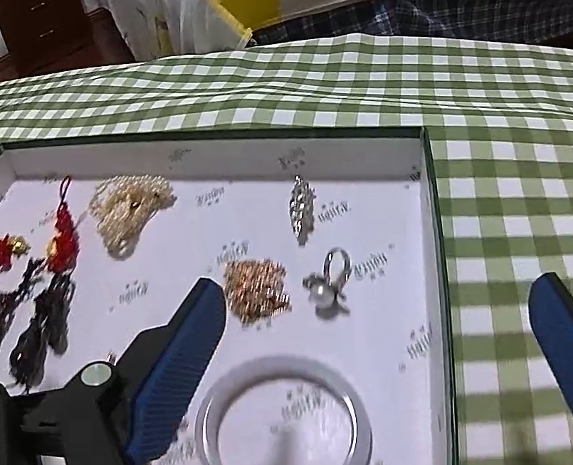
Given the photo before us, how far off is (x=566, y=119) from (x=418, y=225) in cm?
14.7

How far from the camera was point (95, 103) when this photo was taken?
38.0cm

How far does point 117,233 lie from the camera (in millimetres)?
248

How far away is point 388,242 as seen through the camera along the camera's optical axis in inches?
8.59

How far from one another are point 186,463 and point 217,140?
0.176 meters

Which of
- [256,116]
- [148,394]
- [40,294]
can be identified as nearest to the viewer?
[148,394]

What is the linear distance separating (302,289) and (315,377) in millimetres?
47

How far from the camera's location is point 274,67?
39.5 cm

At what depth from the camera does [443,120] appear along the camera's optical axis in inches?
10.45

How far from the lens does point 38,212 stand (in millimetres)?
284

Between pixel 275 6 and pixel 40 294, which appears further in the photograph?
pixel 275 6

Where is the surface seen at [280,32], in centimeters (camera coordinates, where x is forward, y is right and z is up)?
(46.5, -1.4, 22.7)

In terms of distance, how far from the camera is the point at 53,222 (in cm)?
27.4

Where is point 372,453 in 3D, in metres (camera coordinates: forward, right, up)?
(0.153, 0.029, -0.088)

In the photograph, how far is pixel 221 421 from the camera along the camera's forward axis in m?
0.172

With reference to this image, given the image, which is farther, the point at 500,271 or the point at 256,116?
the point at 256,116

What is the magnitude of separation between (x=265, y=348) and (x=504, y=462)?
0.112 m
